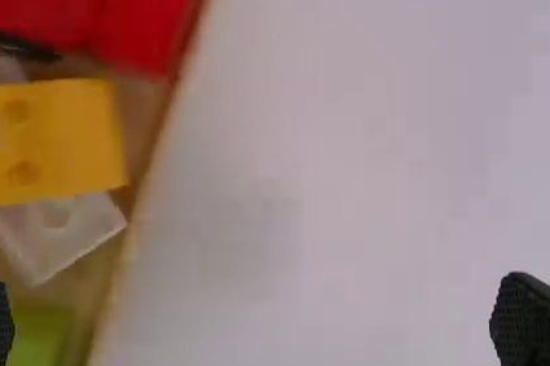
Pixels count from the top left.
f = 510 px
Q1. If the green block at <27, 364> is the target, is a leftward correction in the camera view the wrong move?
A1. No

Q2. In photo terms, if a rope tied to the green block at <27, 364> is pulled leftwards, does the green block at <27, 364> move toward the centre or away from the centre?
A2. Away from the centre

